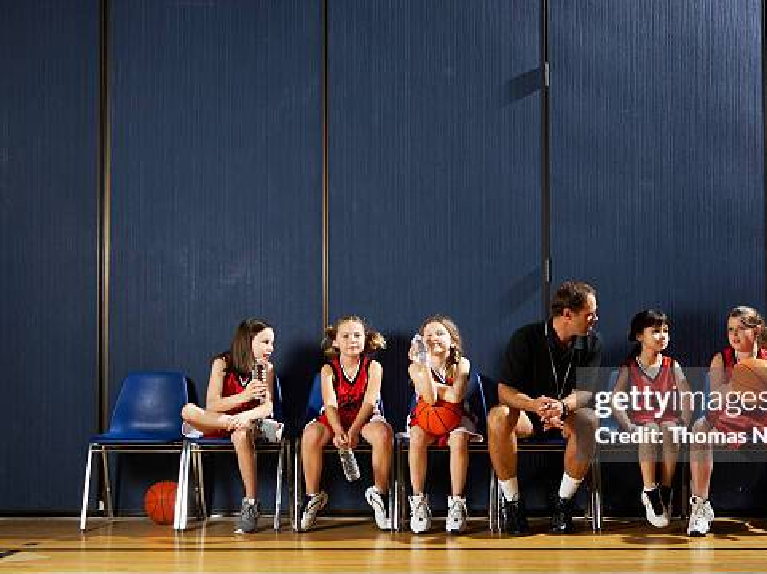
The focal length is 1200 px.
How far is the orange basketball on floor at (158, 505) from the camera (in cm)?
590.2
